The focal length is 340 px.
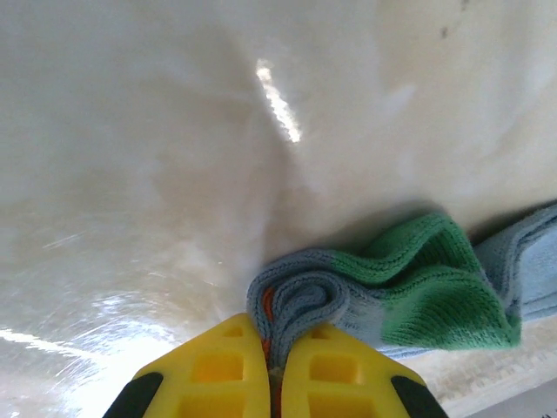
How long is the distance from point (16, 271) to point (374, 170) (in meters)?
0.077

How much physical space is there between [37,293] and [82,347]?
0.090 feet

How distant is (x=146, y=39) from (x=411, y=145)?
5.6 centimetres

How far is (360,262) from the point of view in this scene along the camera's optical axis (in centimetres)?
9.0

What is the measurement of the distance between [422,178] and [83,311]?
8.8 cm

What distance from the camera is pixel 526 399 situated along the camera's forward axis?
0.600m

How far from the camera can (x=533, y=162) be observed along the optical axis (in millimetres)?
93

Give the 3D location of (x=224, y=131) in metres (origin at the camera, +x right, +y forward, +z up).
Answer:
(-0.008, 0.059, 0.014)

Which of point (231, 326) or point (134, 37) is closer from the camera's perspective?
point (134, 37)

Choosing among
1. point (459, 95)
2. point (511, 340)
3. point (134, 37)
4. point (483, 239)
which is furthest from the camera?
point (483, 239)

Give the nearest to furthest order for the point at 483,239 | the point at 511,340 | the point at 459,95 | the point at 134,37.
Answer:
the point at 134,37 < the point at 459,95 < the point at 511,340 < the point at 483,239

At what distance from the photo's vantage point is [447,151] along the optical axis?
80mm

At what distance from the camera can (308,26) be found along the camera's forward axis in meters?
0.050

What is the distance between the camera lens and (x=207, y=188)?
0.218ft

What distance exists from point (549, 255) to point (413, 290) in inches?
2.72

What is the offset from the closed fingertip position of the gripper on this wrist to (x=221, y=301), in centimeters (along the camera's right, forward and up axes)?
(-1.5, 0.3, 0.9)

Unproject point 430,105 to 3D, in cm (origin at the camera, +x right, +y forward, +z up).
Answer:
(3.2, 6.8, 2.1)

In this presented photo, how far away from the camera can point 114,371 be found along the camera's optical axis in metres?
0.107

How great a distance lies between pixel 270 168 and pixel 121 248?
3.5 cm

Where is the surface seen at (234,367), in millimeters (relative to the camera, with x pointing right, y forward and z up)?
(-8, 72, -33)

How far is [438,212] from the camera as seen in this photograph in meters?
0.097

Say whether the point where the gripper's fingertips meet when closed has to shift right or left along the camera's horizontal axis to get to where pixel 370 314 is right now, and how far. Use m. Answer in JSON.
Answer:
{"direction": "right", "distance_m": 0.027}

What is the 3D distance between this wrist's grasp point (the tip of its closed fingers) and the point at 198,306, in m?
0.023

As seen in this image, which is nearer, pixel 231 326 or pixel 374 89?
pixel 374 89

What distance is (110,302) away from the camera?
82 mm

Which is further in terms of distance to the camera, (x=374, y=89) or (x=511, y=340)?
(x=511, y=340)

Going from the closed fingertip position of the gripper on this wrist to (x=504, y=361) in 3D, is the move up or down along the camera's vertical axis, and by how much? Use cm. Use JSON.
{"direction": "down", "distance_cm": 10.4}
